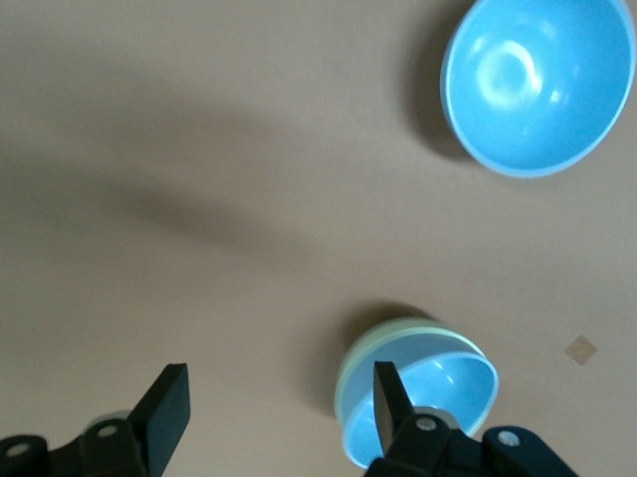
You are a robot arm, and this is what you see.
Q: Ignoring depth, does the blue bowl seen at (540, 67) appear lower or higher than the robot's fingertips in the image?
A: higher
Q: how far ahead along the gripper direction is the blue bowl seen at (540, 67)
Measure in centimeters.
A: 16.6 cm
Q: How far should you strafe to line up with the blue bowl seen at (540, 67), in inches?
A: 7.2 in right
